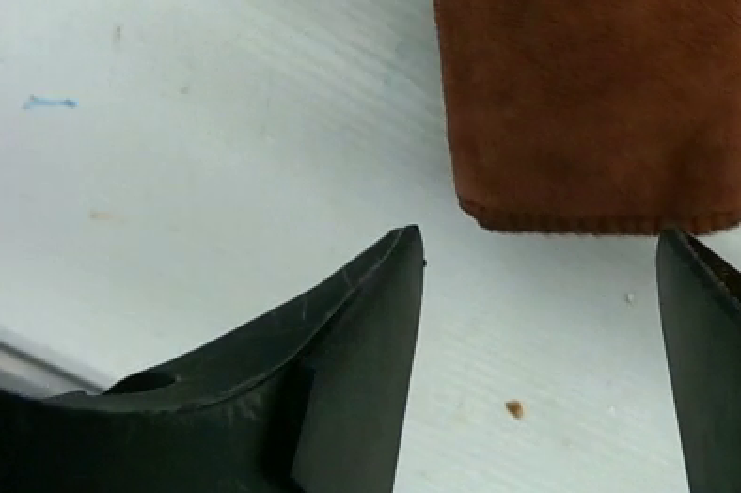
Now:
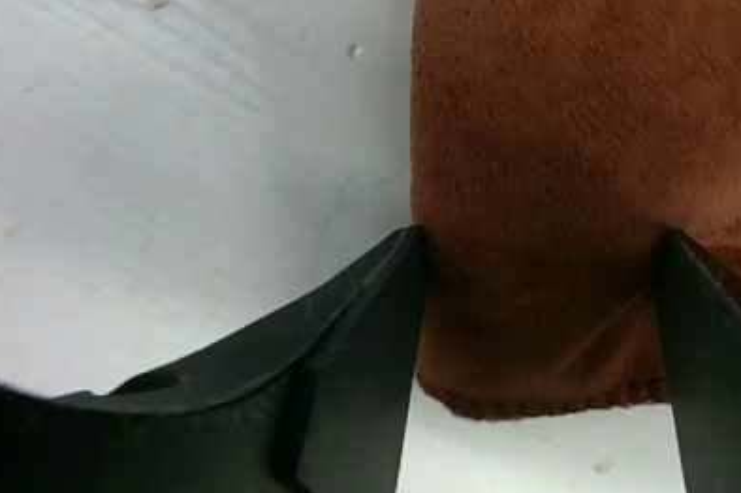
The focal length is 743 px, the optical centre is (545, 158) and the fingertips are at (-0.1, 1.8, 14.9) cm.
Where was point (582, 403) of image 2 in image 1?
[599, 226]
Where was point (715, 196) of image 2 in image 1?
[642, 5]
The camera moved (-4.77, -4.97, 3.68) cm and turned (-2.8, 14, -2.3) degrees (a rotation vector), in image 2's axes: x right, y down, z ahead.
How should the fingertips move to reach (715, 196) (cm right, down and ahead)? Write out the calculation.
In image 1: (642, 5)
Lens distortion: small
Without the rotation = (642, 5) rotated by (2.8, -14, 2.3) degrees = (466, -33)
Disparity in x = 466 - 715 = -249 px
Pixels from centre = 466 - 545 = -79 px
Depth = (focal length * move right - pixels from centre * move ahead) / disparity = (743 * (-4.77) - (-79) * 3.68) / (-249) = (-3544.11 - (-290.72)) / (-249) = -3253.39 / (-249) = 13.1 cm
Right of the camera = (x - centre x) * depth / focal length = (715 - 545) * 13.1 / 743 = 3.0 cm
Down from the camera = (y - centre y) * depth / focal length = (196 - 158) * 13.1 / 743 = 0.7 cm
Offset = (right, down, depth) - fingertips = (3.0, 0.7, 13.1) - (-0.1, 1.8, 14.9) = (3.1, -1.1, -1.8) cm
Between the fingers? no
